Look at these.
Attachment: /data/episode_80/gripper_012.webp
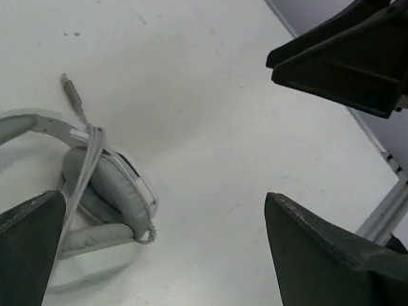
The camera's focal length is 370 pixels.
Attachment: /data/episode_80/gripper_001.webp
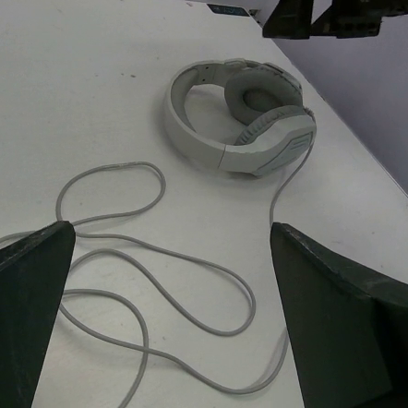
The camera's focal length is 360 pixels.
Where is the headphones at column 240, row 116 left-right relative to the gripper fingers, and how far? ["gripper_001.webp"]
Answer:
Lining my fingers up with the headphones at column 240, row 116 takes a sideways move of 9.1 centimetres right.
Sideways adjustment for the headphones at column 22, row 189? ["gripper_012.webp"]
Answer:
Seen from the wrist camera, the headphones at column 22, row 189 is offset from the fingertips by 16.7 centimetres left.
